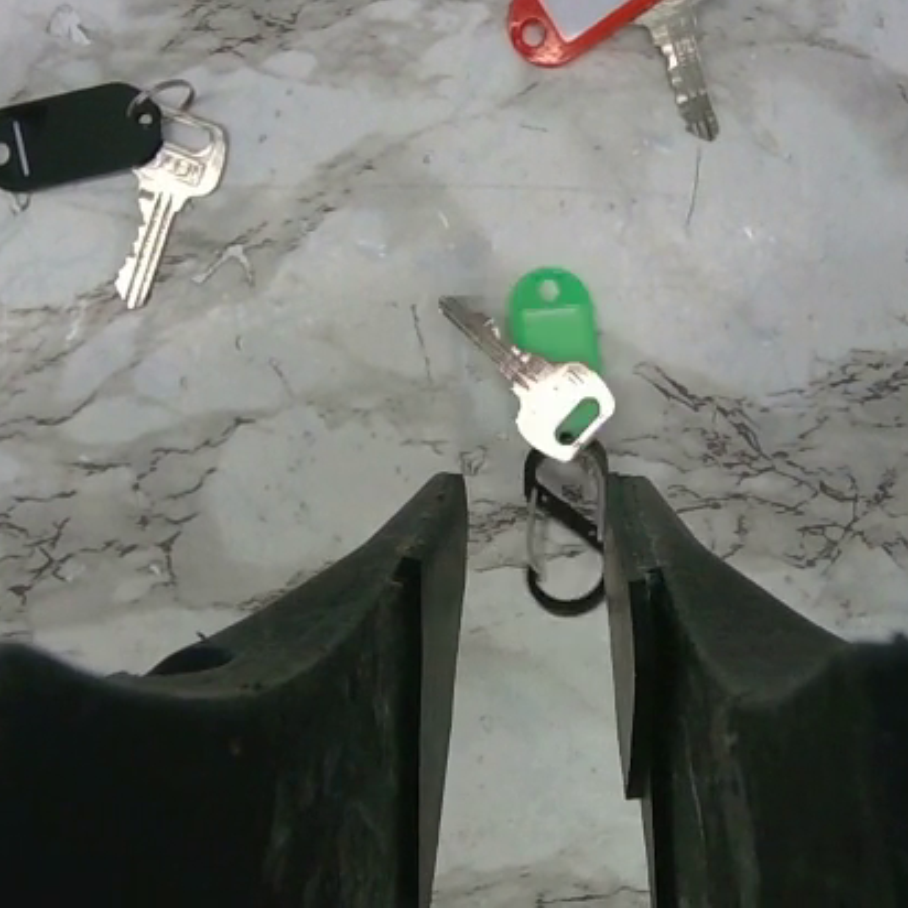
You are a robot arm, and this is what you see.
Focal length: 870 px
Question: Were the black-tagged key located at (82,135) and the green tag located at (549,303) swapped, would the camera then see the green tag located at (549,303) to the right or left of the black-tagged key located at (82,135)?
Answer: Left.

Question: Which vertical line of a 3x3 composition grid lies farther from the black-tagged key located at (82,135): left or right?
Answer: Right.

Question: If objects were handed over in order from the top of the image to the bottom, which of the black-tagged key located at (82,135) or the green tag located at (549,303) would be handed over last?
Answer: The green tag.

